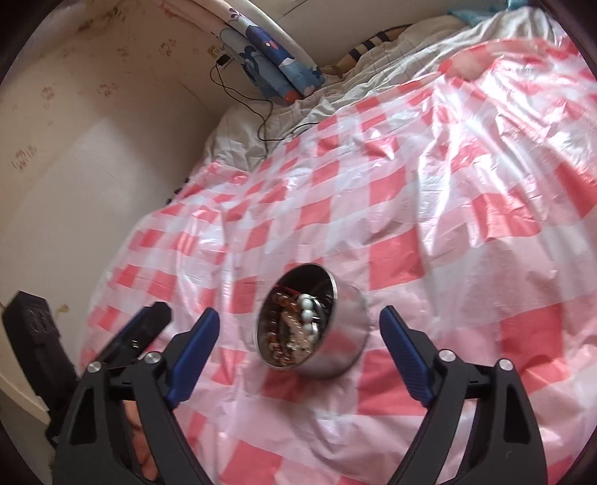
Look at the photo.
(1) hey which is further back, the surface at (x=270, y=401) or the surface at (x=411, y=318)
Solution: the surface at (x=270, y=401)
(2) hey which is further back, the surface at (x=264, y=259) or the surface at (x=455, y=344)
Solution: the surface at (x=264, y=259)
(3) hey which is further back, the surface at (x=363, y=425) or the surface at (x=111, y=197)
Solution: the surface at (x=111, y=197)
